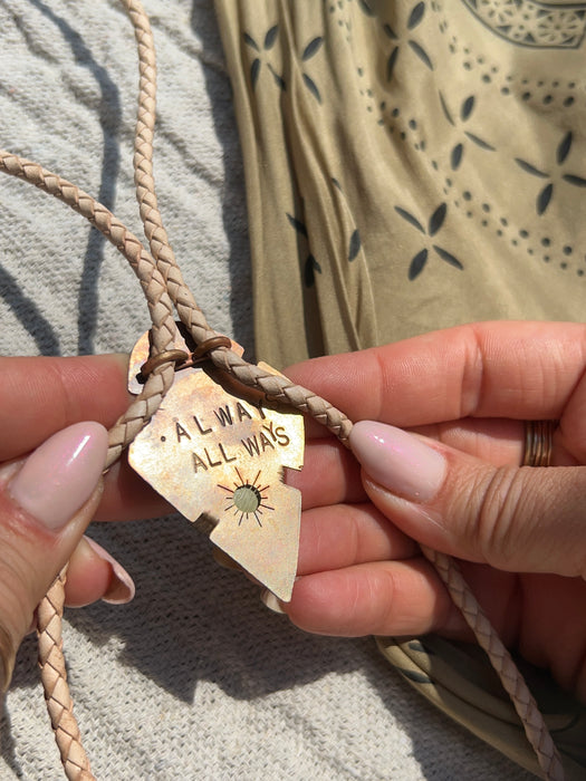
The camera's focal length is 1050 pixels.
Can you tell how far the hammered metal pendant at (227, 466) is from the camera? 18.2 centimeters
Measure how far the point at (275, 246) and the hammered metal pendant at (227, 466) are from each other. 5.7 centimeters
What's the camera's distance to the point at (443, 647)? 20.4 centimeters
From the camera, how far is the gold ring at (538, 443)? 20.8 centimeters
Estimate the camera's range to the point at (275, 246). 21.8 centimeters
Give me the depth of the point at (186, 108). 22.9 centimeters
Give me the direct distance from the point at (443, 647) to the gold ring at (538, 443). 4.4 centimeters
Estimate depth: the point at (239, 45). 22.4 centimeters
